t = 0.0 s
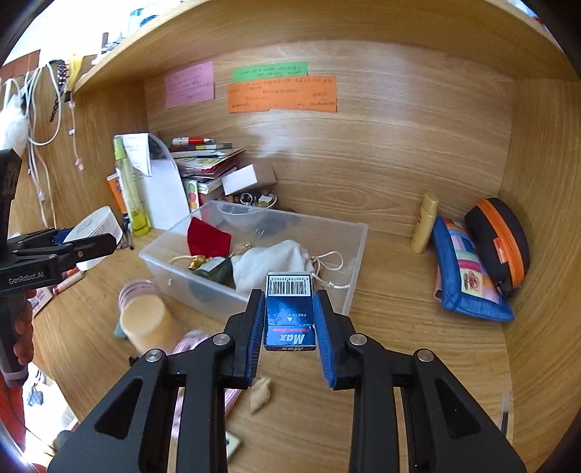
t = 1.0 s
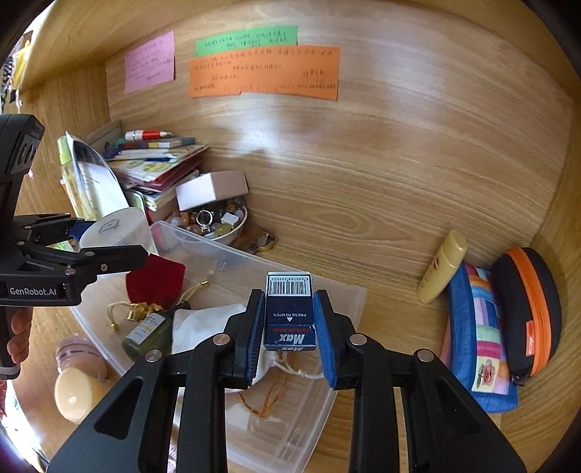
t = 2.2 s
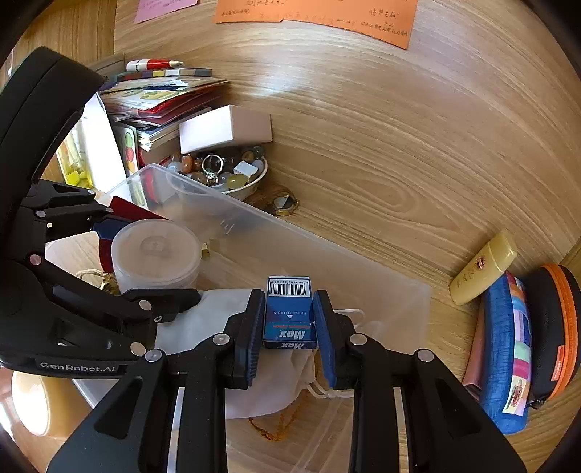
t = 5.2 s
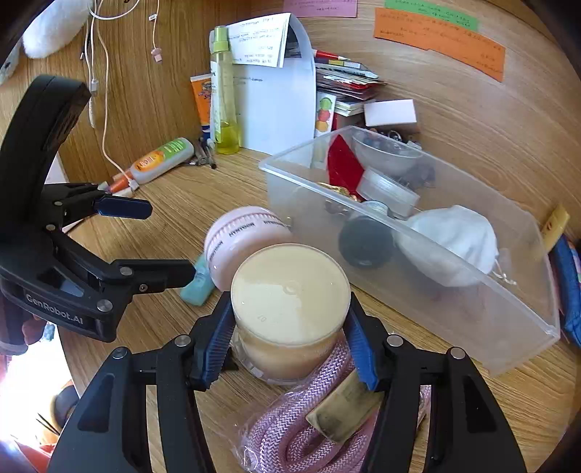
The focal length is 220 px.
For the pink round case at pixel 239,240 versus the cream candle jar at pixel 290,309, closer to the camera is the cream candle jar.
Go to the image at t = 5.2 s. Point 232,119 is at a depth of 31 cm.
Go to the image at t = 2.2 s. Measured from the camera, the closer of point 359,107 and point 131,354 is point 131,354.
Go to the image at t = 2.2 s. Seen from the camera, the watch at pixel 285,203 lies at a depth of 26 cm.
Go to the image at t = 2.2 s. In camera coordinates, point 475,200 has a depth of 17 cm.
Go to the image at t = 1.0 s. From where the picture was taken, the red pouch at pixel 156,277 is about 24 cm away.
